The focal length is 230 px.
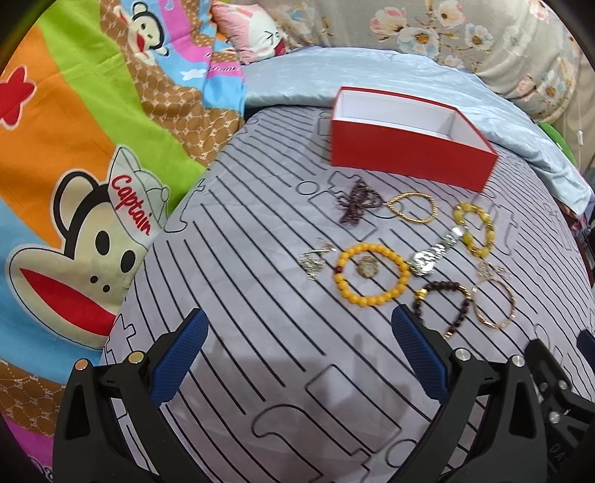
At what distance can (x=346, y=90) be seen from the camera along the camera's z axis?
1.127 ft

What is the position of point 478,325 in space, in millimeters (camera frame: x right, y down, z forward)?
(163, 76, 148)

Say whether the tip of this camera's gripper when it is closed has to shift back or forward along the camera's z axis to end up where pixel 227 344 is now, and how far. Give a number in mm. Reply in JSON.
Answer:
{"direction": "forward", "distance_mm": 30}

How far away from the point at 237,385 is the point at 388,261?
0.165 m

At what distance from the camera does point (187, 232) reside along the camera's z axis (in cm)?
23.1

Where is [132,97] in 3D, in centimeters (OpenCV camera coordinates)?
(-25.0, -21.9, 22.5)

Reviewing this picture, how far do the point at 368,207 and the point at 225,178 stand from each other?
18.1 cm

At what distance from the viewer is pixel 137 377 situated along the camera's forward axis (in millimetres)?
52

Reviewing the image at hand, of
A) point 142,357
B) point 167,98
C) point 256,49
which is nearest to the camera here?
point 142,357

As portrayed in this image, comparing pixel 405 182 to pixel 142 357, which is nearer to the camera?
pixel 142 357

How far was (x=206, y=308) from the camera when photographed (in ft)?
0.588

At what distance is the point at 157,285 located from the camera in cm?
19.3

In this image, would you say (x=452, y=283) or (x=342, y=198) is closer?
(x=452, y=283)

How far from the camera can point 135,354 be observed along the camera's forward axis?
0.064 metres

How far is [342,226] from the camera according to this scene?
22.4 centimetres

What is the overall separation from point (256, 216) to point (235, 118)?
0.964 ft

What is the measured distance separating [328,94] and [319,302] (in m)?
0.407

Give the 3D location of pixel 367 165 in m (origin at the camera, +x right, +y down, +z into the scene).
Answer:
(0.089, -0.098, 0.272)

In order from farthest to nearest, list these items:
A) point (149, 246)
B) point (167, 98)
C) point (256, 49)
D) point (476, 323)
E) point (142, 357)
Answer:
point (256, 49), point (167, 98), point (149, 246), point (476, 323), point (142, 357)

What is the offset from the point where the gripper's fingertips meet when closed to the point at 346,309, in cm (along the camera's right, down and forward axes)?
(3.9, 2.0, 4.4)

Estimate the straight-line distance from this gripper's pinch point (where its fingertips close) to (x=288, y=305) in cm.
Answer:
5.3

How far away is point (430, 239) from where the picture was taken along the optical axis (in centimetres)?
20.8

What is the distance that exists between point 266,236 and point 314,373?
133 mm

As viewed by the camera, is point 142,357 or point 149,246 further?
point 149,246

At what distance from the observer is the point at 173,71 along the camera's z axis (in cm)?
33.9

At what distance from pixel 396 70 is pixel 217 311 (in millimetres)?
918

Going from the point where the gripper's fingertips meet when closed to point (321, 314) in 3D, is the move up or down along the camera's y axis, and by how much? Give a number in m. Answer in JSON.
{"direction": "down", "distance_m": 0.023}
